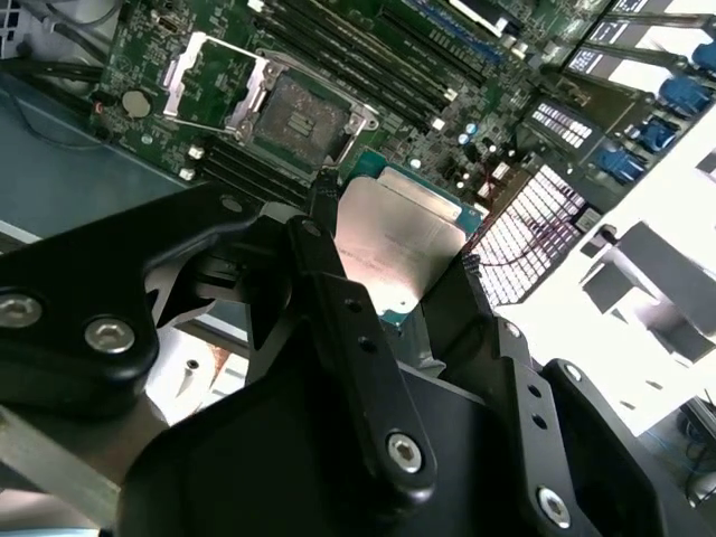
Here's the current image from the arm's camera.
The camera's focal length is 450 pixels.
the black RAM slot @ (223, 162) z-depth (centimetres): 35.4
